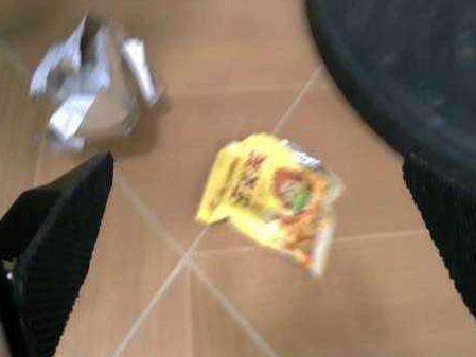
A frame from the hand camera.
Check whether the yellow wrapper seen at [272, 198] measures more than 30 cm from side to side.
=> no
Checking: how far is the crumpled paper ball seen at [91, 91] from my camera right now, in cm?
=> 30.3 cm
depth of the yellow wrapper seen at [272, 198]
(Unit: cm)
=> 34.0 cm
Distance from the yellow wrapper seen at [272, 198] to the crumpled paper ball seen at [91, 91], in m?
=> 0.185 m
